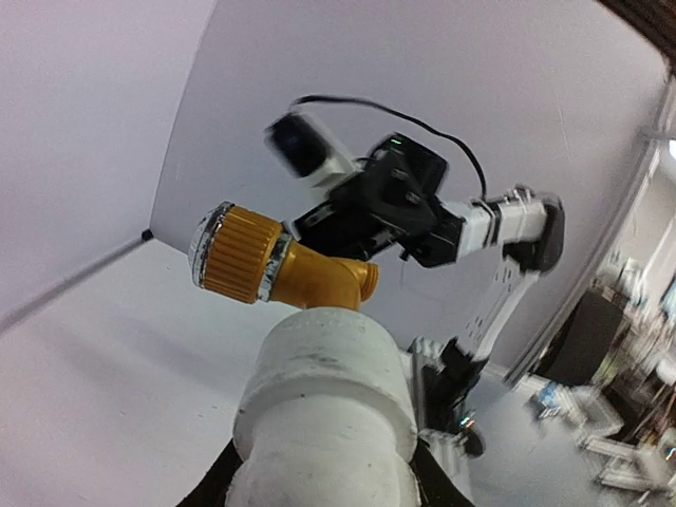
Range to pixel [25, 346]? 408 mm
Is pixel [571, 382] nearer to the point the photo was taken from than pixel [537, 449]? no
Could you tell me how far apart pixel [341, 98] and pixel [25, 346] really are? 742 mm
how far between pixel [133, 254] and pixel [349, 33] 677 mm
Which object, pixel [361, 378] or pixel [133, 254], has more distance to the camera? pixel [133, 254]
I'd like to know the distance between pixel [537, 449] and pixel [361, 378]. 840 mm
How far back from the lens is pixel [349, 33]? 650 mm
